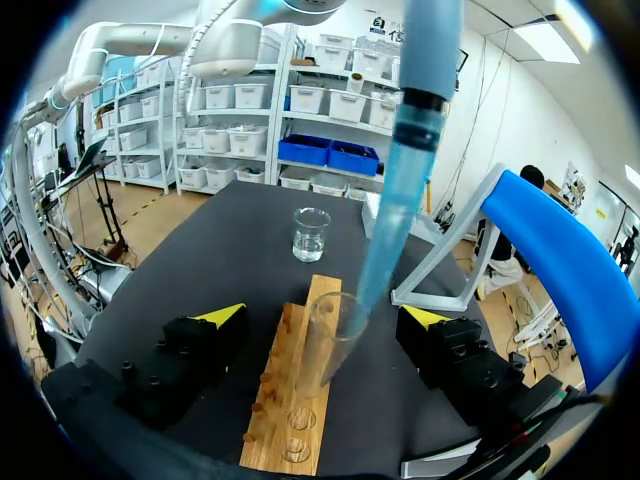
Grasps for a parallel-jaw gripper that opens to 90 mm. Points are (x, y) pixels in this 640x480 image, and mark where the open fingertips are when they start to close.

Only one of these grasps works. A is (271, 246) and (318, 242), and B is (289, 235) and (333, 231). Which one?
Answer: B

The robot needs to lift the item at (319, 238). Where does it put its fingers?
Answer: [[287, 228], [333, 234]]

